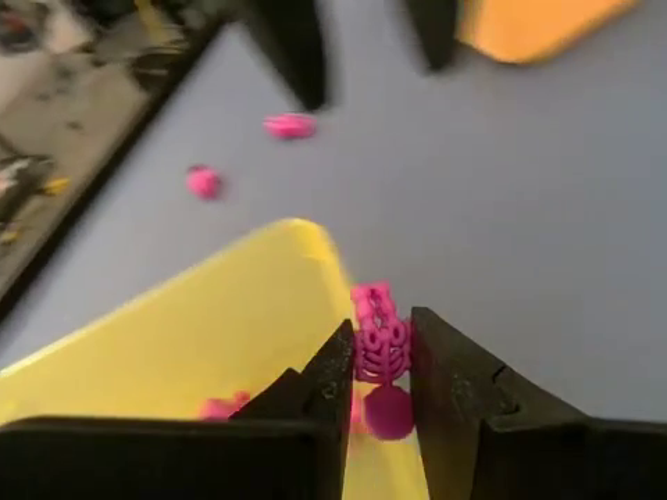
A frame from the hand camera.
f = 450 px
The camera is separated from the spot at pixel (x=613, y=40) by 24.0 cm.
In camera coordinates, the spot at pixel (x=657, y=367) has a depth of 14.7 cm.
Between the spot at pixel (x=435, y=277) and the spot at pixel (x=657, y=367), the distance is 8.6 cm.
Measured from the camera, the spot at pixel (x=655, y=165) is 18.9 cm away.
